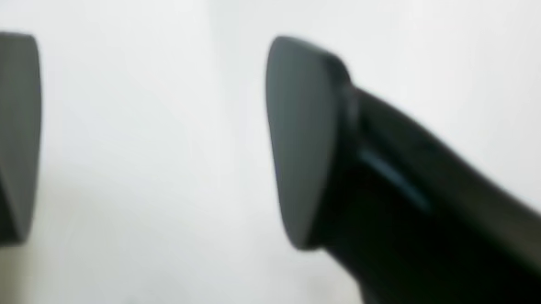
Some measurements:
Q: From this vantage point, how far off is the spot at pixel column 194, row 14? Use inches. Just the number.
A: 9
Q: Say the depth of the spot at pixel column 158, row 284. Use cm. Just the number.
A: 21
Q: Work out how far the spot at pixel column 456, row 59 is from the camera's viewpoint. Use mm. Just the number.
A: 272
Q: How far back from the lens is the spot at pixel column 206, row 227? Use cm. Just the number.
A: 22
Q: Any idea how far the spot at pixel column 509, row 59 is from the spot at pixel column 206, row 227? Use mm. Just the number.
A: 178
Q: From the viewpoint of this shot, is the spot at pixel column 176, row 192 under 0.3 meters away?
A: yep
